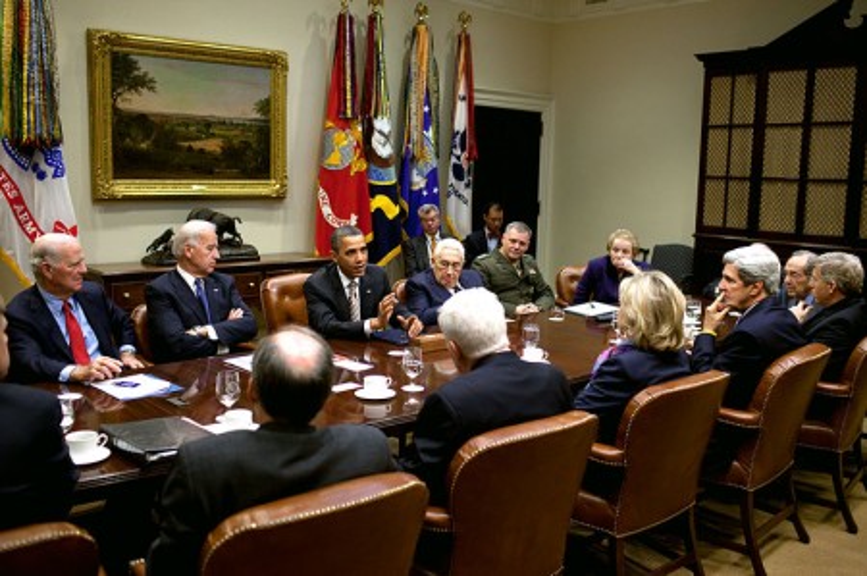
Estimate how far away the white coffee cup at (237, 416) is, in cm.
251.9
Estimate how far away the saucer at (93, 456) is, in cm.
218.8
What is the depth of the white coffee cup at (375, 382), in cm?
294.3
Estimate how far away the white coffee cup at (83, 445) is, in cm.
221.1
